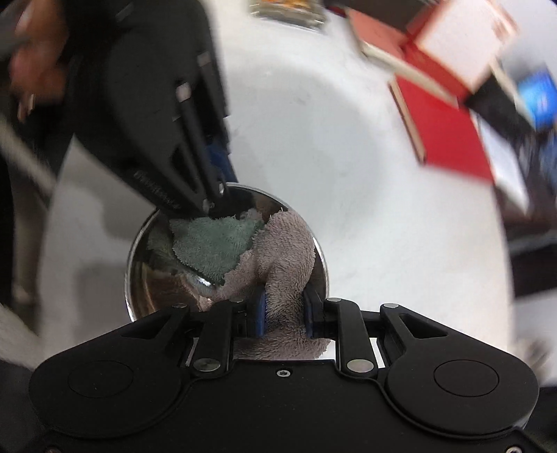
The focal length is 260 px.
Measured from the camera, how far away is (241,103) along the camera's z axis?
289 mm

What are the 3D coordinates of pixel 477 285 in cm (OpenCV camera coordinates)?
(31.4, 9.0, 32.8)

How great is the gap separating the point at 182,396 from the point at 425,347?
0.210ft

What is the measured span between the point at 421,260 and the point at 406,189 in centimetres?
9.8

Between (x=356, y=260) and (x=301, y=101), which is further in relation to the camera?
(x=301, y=101)

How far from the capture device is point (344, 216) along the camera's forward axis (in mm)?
283

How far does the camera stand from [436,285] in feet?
0.98

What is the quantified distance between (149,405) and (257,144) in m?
0.27

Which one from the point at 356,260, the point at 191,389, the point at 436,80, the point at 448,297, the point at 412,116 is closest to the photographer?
the point at 191,389

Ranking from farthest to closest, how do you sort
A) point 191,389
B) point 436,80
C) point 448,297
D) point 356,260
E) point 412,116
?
point 436,80, point 412,116, point 448,297, point 356,260, point 191,389

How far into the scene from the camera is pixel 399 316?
8.3cm

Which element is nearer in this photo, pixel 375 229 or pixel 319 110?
pixel 375 229

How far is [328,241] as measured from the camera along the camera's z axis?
0.27m

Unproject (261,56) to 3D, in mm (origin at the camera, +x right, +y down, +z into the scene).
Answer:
(-33, -259, 329)

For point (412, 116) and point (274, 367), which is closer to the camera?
point (274, 367)

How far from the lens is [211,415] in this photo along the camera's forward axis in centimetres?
4.1

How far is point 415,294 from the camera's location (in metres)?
0.28

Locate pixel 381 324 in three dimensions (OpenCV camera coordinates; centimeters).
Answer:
(3.7, 3.6, 8.9)

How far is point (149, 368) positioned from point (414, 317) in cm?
8.5

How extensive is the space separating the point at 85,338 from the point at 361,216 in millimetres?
314

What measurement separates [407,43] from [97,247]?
2.042ft

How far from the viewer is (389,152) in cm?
34.2

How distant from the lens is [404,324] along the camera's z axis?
77 mm
